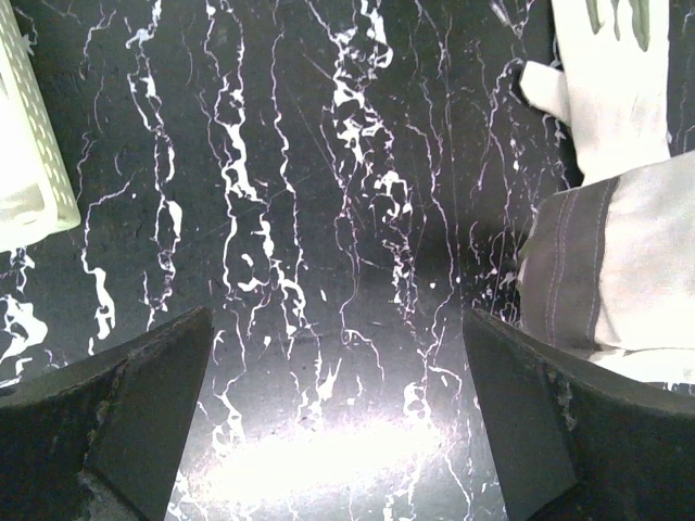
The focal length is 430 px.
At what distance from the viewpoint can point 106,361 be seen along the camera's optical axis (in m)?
0.095

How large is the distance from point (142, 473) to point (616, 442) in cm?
9.7

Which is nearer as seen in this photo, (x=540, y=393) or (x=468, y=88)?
(x=540, y=393)

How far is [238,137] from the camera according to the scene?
0.342 m

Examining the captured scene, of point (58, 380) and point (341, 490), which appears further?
point (341, 490)

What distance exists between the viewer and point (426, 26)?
0.387 metres

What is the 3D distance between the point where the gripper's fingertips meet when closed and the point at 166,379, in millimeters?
60

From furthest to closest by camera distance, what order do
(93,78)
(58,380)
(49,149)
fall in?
(93,78) > (49,149) > (58,380)

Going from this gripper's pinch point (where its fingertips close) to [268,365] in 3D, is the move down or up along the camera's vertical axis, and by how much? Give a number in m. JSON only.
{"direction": "down", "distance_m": 0.064}

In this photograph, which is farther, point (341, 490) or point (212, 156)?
point (341, 490)

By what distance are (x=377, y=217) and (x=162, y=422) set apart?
0.948ft

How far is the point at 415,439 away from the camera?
0.385m

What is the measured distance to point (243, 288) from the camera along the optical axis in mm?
344

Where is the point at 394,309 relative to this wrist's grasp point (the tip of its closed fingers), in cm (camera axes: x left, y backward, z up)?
(-5.0, -23.0, -2.2)

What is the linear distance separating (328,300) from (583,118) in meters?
0.315

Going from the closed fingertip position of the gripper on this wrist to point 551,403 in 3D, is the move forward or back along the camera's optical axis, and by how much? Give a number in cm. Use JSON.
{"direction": "back", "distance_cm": 6.0}

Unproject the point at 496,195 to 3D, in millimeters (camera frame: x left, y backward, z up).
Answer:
(-151, -407, 66)

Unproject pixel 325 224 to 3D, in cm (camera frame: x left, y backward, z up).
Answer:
(1.2, -36.2, 3.4)

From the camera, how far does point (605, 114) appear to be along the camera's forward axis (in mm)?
427

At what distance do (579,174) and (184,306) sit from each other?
15.82 inches

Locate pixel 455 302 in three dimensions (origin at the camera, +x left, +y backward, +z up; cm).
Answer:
(-10.8, -39.6, -3.5)

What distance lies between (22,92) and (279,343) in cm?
23.9

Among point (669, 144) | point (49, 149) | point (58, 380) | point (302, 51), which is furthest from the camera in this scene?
point (669, 144)

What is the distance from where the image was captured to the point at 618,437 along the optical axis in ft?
0.219

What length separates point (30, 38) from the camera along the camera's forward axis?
0.303 m

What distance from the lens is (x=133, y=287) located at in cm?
32.2

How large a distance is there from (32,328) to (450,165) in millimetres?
364
